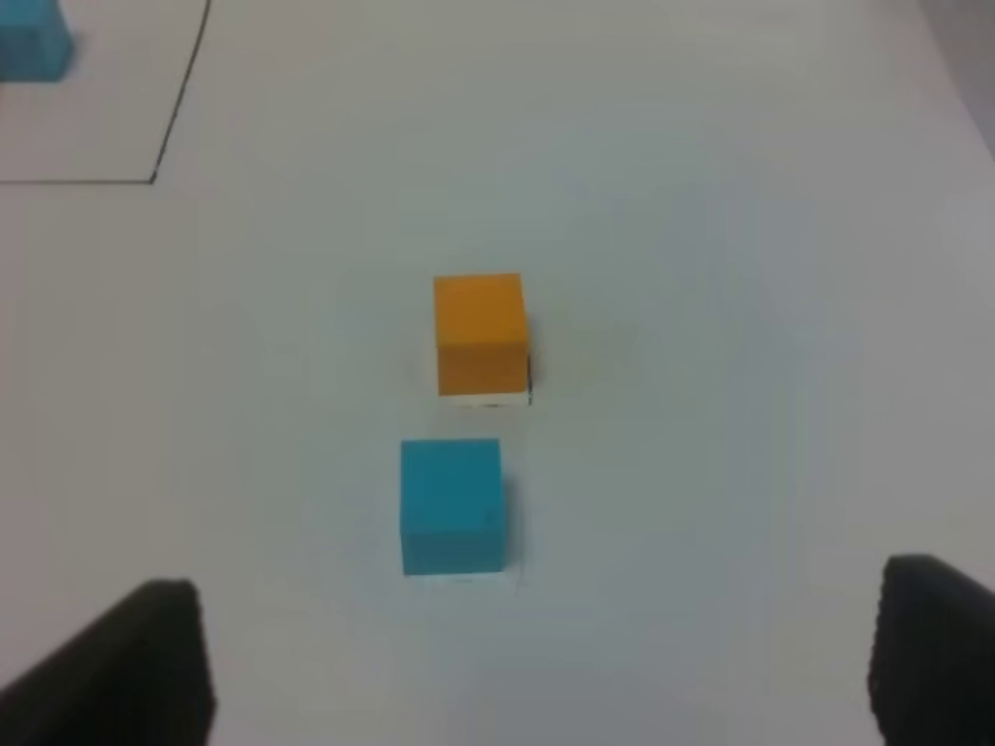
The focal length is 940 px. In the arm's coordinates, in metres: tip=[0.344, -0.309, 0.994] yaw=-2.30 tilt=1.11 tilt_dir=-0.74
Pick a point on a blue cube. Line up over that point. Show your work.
Blue cube: pixel (453, 501)
Where the gripper would land: below the image
Error right in the image ≈ -0.007 m
Error up in the image ≈ 0.146 m
Image right, in the arm's axes = (cos(yaw), sin(yaw)) = (cos(-2.30), sin(-2.30)) = (-0.666, -0.746)
Image up, in the arm's axes = (-sin(yaw), cos(yaw)) = (0.746, -0.666)
Move = error right · image right + error up · image up = -0.007 · (-0.666, -0.746) + 0.146 · (0.746, -0.666) = (0.114, -0.092) m
Goal = tip + move = (0.344, -0.309) + (0.114, -0.092) = (0.458, -0.401) m
Distance to move = √(0.114² + (-0.092)²) = 0.146 m
Already lined up (within 0.02 m)? 0.146 ≥ 0.02, so no
